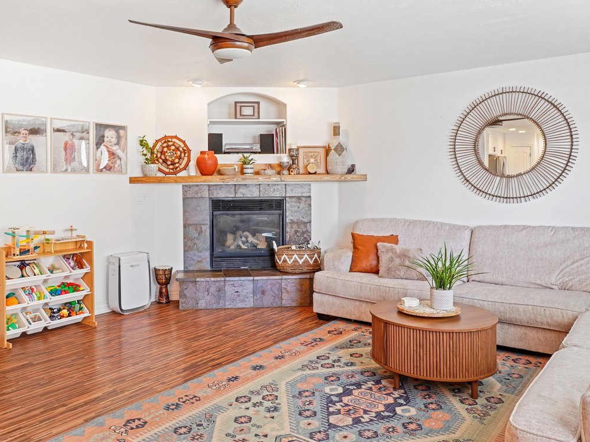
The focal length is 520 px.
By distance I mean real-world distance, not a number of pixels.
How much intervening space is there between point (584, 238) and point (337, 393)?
2.70m

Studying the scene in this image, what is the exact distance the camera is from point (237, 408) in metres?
3.08

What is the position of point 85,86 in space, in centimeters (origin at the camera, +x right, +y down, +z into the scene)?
(-210, -134, 489)

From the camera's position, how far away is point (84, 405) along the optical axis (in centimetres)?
304

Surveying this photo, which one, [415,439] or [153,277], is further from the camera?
[153,277]

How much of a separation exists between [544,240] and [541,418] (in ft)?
9.90

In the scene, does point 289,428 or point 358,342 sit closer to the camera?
point 289,428

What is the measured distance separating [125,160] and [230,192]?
1.22 metres

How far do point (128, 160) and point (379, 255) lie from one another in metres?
2.81

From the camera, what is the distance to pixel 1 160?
4.24 meters

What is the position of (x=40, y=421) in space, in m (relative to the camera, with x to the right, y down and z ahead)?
(-1.44, 1.12, 2.83)

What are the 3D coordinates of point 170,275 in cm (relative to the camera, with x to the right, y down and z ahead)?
(-141, 60, 567)

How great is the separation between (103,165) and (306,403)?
129 inches

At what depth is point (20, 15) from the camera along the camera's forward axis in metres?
3.08

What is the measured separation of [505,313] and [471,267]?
844mm

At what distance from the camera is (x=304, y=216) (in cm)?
605

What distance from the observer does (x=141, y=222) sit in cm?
557

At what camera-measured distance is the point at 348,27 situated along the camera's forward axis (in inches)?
146

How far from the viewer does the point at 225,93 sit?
5.84 metres

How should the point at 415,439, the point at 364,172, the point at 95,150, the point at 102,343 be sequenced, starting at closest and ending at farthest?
the point at 415,439 → the point at 102,343 → the point at 95,150 → the point at 364,172

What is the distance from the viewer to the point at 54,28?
3.38 metres

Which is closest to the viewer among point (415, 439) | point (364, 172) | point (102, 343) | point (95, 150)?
point (415, 439)

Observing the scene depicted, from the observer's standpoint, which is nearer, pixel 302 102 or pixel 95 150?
pixel 95 150
